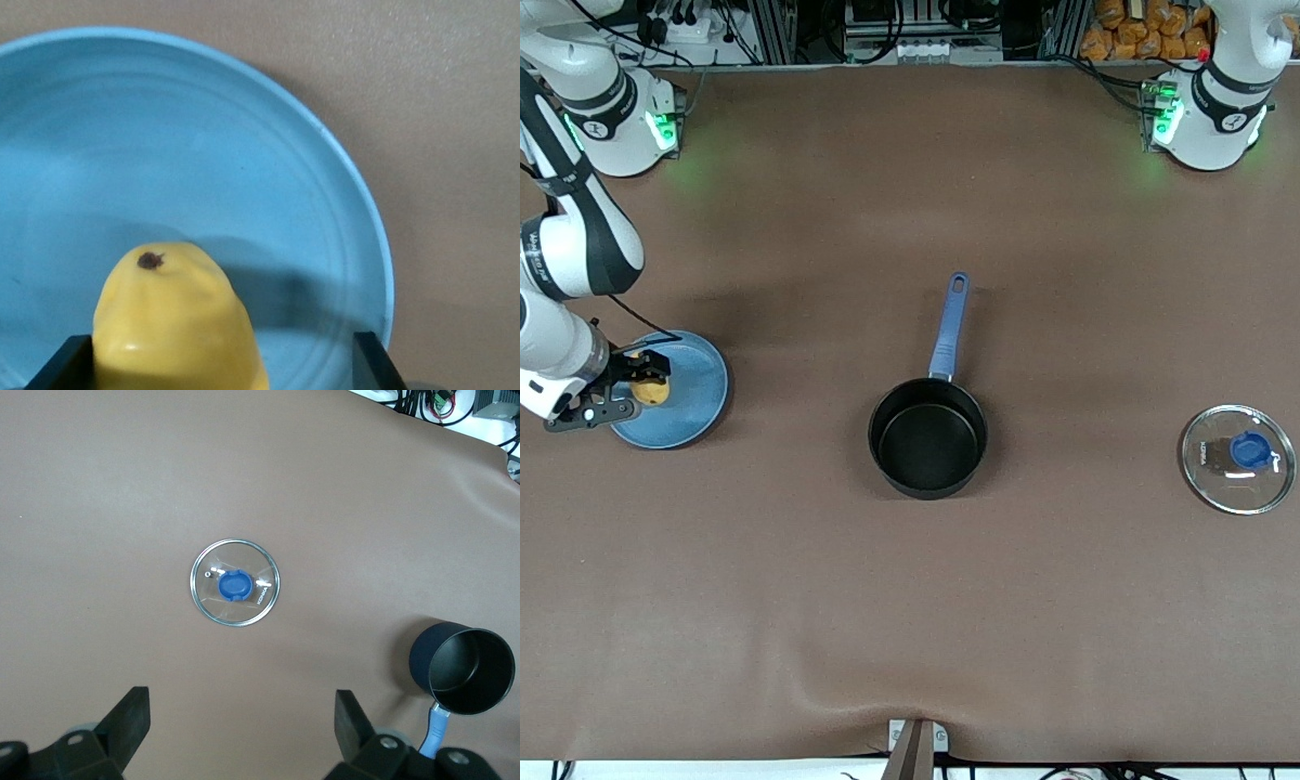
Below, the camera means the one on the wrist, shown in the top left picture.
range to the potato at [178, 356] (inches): 5.1
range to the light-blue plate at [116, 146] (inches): 6.6
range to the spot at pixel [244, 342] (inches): 5.7
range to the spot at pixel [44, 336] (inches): 7.4
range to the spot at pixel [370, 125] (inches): 6.5
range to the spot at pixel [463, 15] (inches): 6.1
